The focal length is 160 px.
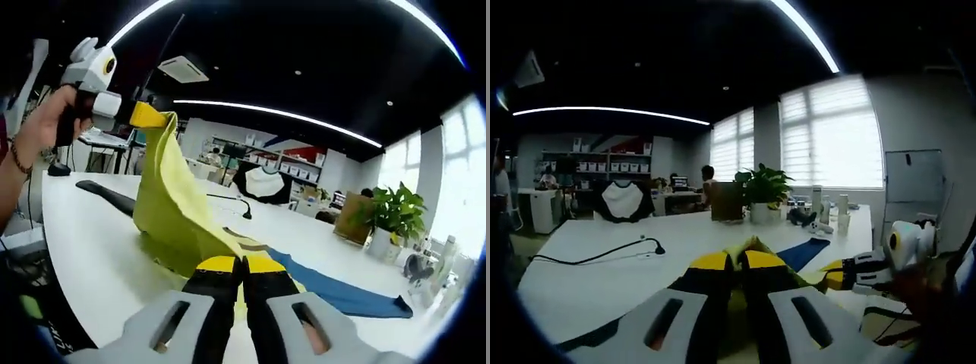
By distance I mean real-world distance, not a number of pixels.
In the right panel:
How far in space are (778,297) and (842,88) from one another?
2.814 m

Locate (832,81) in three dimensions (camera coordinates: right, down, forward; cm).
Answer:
(154.3, -161.6, 190.4)

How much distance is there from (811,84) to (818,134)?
94.7 centimetres

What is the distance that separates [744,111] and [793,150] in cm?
163.9

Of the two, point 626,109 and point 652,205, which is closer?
point 652,205

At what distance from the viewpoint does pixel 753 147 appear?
3.247 m

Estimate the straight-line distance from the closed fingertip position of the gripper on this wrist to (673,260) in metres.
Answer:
0.426

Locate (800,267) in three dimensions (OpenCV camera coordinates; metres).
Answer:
(0.181, 0.259, 0.393)

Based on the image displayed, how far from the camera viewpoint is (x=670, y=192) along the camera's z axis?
2980mm

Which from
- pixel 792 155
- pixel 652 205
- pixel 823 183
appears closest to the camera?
pixel 652 205

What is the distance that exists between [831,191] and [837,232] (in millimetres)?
1660

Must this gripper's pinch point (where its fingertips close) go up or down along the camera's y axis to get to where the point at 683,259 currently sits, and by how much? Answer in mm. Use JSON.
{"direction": "down", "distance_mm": 207}

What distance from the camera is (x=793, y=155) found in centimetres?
260.1

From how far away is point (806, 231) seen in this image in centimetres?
73.6

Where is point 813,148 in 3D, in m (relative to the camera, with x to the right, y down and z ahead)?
(1.200, -0.498, 2.315)

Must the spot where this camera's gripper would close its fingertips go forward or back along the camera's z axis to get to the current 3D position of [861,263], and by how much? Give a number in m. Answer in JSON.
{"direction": "forward", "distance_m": 0.044}

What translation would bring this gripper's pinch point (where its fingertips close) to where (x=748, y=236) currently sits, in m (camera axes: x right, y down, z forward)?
(0.049, 0.209, 0.585)

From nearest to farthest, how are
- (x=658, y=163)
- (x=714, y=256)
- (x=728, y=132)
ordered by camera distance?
(x=714, y=256) < (x=728, y=132) < (x=658, y=163)

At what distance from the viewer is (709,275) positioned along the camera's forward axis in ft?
0.239

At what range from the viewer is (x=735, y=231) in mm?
782

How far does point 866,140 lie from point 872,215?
1.032 m

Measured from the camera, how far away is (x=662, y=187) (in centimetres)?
300.7

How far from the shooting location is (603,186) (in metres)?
0.816

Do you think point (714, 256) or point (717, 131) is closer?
point (714, 256)

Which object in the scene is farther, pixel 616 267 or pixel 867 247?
pixel 867 247

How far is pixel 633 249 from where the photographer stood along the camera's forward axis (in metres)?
0.456

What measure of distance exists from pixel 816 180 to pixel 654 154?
462.5 cm
